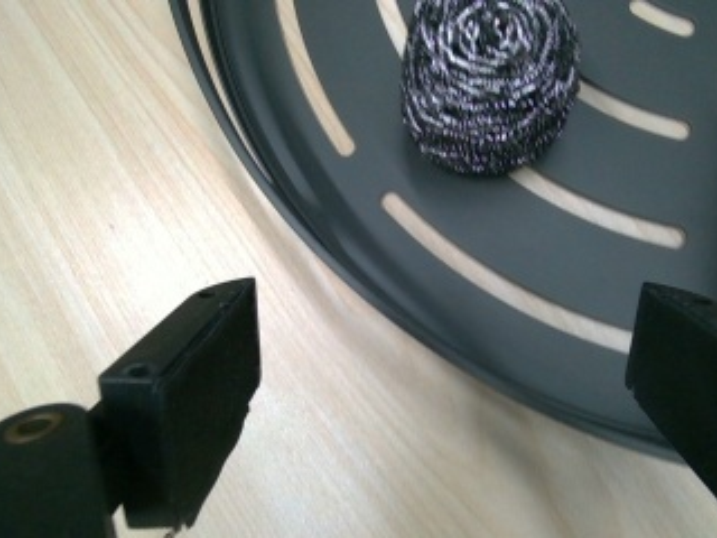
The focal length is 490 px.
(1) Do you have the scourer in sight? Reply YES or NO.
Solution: YES
